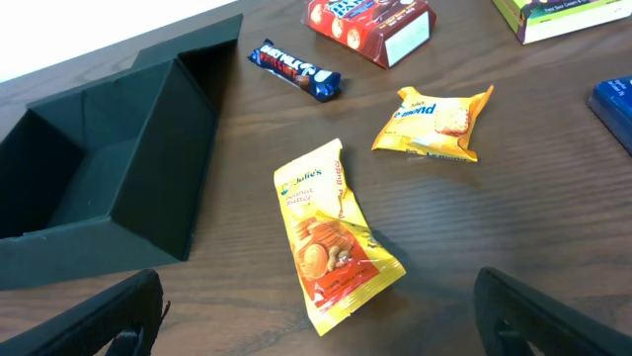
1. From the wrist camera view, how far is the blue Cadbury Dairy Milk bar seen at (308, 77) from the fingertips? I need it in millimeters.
257 mm.
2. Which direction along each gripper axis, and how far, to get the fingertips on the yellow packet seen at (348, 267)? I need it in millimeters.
Right: 21 mm / down: 59 mm / forward: 81 mm.
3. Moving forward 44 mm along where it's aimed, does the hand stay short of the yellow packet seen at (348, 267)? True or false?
True.
